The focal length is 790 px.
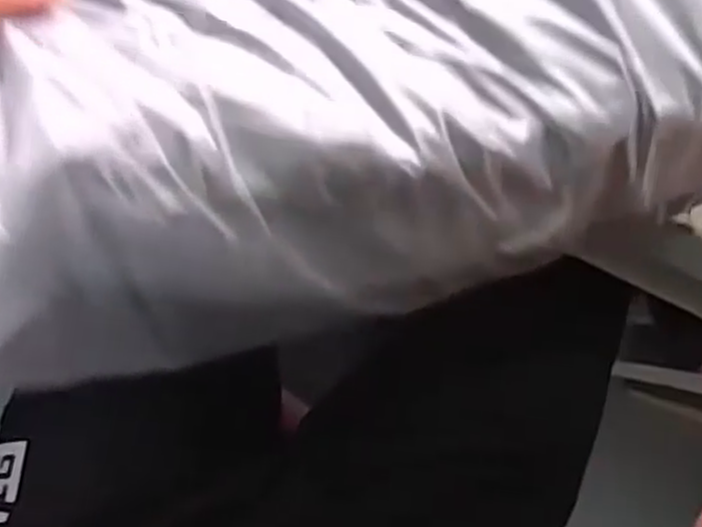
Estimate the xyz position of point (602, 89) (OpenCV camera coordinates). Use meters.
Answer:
(0.061, -0.042, 0.189)

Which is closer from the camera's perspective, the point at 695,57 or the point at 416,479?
the point at 695,57

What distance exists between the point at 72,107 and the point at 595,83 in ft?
0.39

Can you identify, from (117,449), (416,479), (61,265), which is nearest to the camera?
(61,265)

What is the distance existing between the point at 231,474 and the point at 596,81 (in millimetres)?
321

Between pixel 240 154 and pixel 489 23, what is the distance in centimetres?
7.5

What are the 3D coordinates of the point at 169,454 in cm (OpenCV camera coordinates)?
(-9.5, 10.0, 42.4)

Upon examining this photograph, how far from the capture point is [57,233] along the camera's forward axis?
15.1 cm

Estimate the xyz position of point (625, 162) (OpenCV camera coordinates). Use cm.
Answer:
(7.0, -2.6, 20.2)

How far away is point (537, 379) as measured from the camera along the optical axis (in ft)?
1.47

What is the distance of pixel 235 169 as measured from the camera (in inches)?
6.44

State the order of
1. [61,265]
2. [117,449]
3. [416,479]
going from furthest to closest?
[416,479] > [117,449] > [61,265]

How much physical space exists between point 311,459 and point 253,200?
0.31 meters

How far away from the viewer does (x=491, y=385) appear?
454 millimetres

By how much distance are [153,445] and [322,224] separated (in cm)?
28.1

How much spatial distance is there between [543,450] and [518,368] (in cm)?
4.6

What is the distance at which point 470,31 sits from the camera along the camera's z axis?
0.638 feet

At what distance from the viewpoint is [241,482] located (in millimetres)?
440

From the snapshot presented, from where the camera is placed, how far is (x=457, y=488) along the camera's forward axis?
1.475ft

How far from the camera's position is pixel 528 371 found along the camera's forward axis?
44.9 cm

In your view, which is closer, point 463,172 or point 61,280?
point 61,280

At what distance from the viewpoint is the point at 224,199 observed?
0.17m

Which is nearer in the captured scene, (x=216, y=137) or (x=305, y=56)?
(x=216, y=137)
